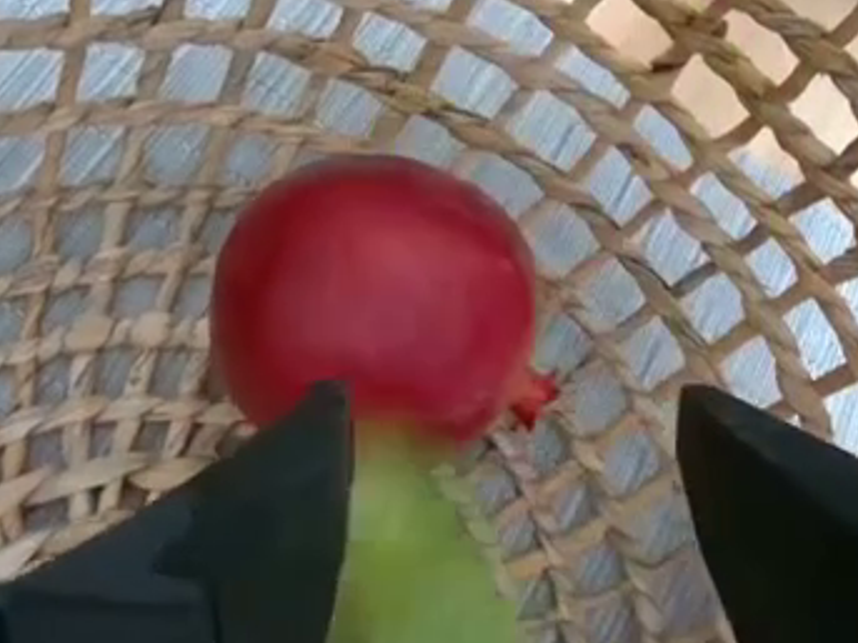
For alignment with the red fruit located at x=373, y=261, the direction of travel is left.
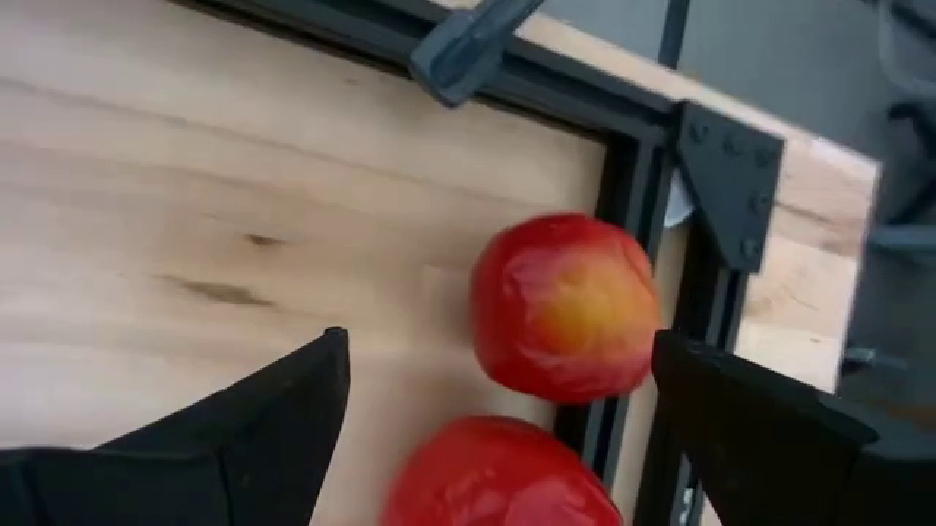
For alignment with the red fruit located at x=563, y=292, the direction of travel is right.
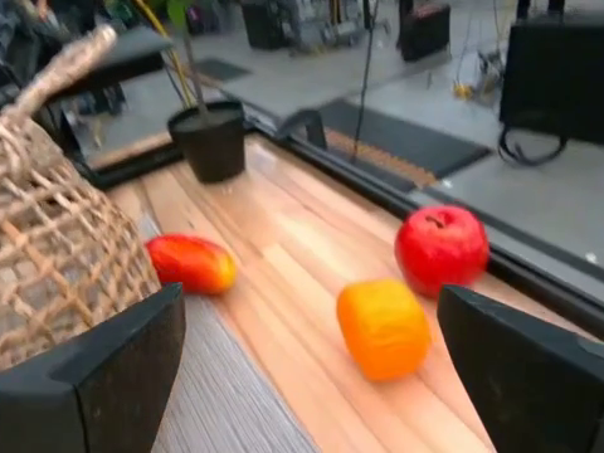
For alignment with the red fruit located at x=191, y=262, the direction of travel is left.
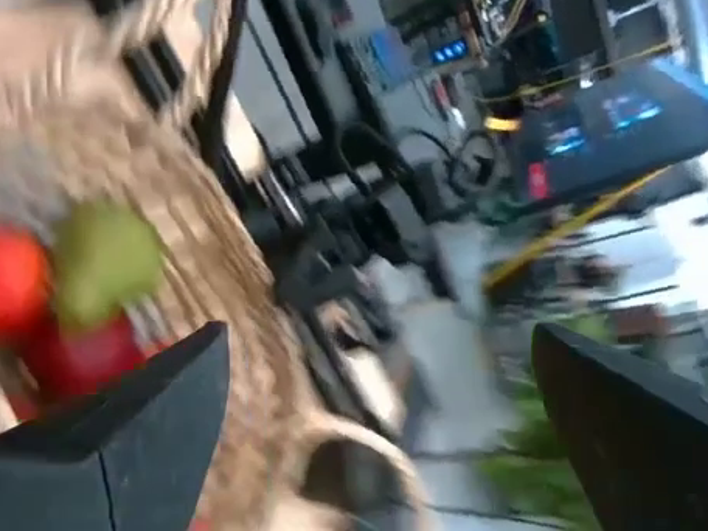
For alignment with the red fruit located at x=5, y=260, the direction of travel is left.
